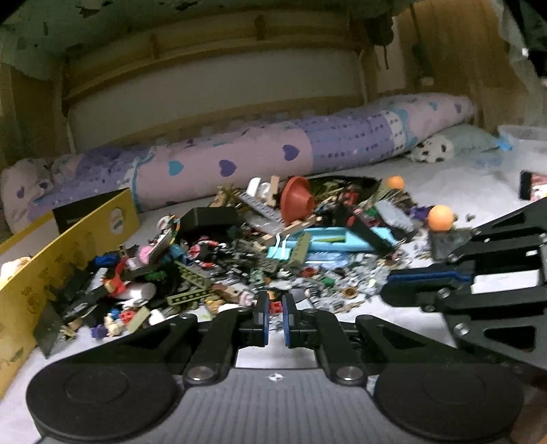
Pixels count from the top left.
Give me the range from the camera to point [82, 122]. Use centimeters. 108.9 centimeters or so.
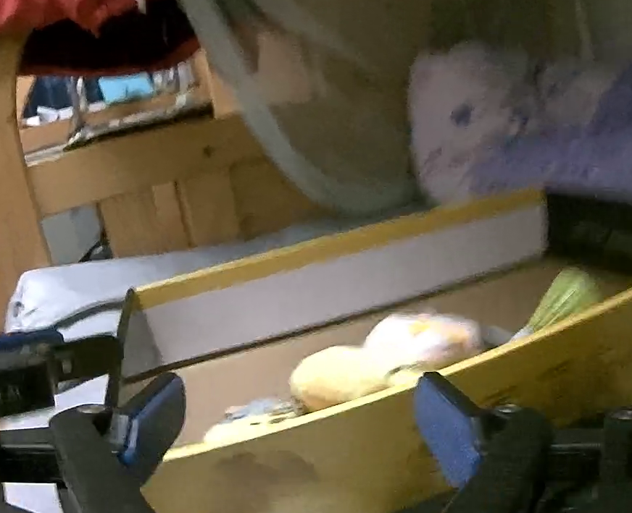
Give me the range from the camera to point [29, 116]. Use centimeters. 211.3 centimeters or so.
